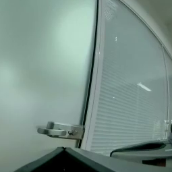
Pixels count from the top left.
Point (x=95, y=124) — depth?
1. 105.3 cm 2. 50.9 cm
2
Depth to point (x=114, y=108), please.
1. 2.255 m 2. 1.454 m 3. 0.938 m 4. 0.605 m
4
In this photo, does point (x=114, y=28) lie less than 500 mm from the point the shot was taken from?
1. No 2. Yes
1
